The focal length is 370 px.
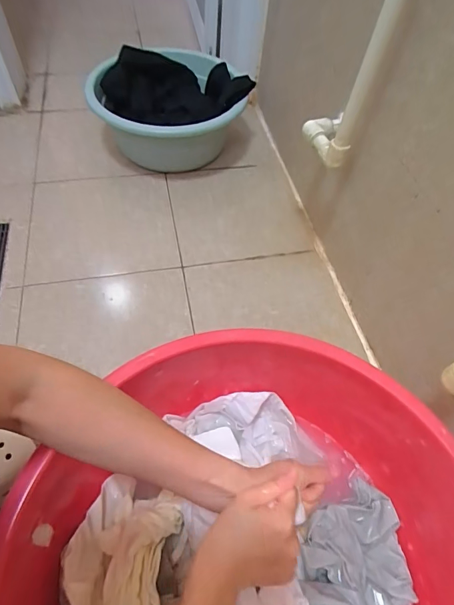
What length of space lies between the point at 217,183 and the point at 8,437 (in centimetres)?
72.9

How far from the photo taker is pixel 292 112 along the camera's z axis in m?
1.15

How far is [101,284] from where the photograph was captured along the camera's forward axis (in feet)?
2.46

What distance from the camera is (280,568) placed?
321 millimetres

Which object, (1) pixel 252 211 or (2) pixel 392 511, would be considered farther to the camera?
(1) pixel 252 211

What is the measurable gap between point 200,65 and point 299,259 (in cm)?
57.2

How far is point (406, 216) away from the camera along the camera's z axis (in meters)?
0.55

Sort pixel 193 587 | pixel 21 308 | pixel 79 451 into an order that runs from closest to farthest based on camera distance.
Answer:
pixel 193 587, pixel 79 451, pixel 21 308

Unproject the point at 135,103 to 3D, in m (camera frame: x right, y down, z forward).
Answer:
(-0.225, -0.488, 0.916)

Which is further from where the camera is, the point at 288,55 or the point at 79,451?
the point at 288,55

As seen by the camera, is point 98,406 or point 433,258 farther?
point 433,258

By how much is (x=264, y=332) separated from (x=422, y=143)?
1.101 ft

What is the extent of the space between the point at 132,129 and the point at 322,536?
0.83 metres

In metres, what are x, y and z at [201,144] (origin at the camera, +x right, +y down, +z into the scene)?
(-0.059, -0.363, 0.857)

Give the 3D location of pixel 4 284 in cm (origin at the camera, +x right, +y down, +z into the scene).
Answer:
(-43.8, -3.5, 73.5)

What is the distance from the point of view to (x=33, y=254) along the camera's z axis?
30.85 inches

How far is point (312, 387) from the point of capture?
1.739 feet

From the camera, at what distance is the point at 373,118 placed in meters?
0.61

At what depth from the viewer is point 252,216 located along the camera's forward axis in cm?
91.4

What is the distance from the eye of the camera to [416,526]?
48.2 cm

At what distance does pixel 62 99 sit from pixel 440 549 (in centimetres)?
128.7

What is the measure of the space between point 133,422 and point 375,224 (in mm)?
505

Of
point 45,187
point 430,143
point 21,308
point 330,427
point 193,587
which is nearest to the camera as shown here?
point 193,587
